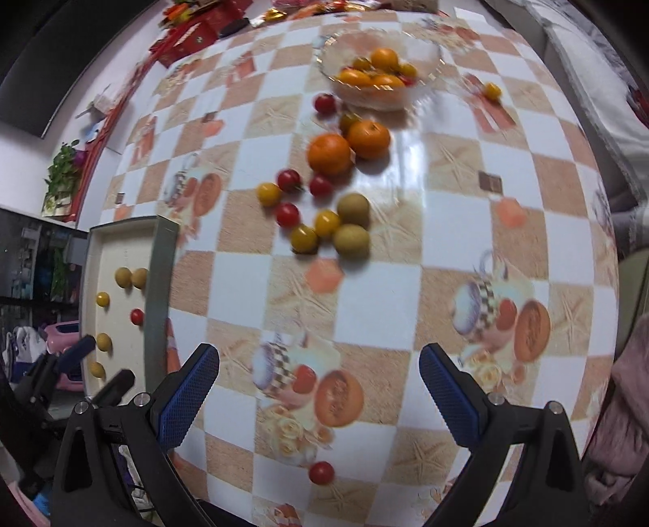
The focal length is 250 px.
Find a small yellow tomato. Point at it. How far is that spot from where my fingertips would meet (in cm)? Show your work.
Where the fingertips would meet: pixel (320, 345), depth ~ 12.9 cm
Small yellow tomato: pixel (327, 222), depth ~ 19.0 cm
Forward = object depth - fingertip depth = 19.0 - 12.9 = 6.1 cm
Right of the fingertips ~ 0.6 cm
Down from the fingertips ~ -7.8 cm
Distance = sqrt(forward**2 + right**2 + down**2) = sqrt(6.1**2 + 0.6**2 + (-7.8)**2) = 9.9 cm
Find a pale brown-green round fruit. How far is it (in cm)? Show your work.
Location: (350, 238)
Edges: (333, 241), (369, 241)
Size in pixels = 369 - 333 = 36 px
Real size ~ 2.7 cm
Depth = focal length * real size / size in pixels = 250 * 2.7 / 36 = 18.8 cm
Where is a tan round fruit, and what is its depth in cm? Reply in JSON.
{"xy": [122, 275], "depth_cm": 24.3}
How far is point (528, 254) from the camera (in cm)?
15.7
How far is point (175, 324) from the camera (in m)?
0.240
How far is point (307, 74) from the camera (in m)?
0.238
